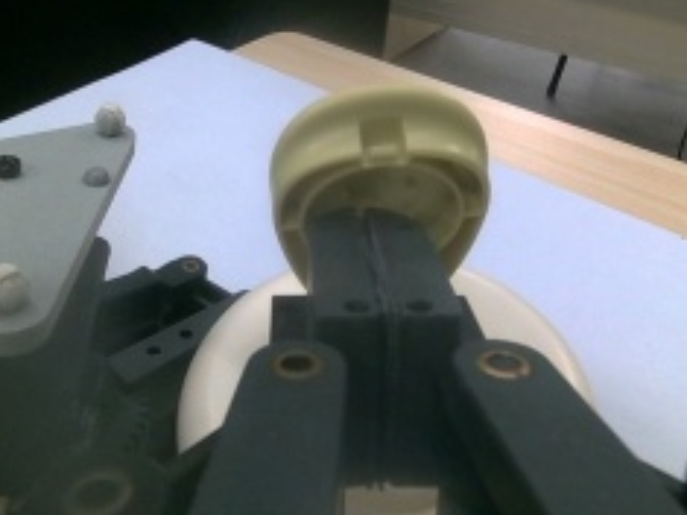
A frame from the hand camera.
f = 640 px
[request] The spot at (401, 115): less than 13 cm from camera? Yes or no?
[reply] yes
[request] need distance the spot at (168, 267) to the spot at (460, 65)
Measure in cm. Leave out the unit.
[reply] 174.6
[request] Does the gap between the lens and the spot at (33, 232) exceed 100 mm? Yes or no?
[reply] no
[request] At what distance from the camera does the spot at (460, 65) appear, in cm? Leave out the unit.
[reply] 179.3
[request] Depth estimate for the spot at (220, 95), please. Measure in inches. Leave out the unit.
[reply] 17.5
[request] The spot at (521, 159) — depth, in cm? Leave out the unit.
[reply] 41.2
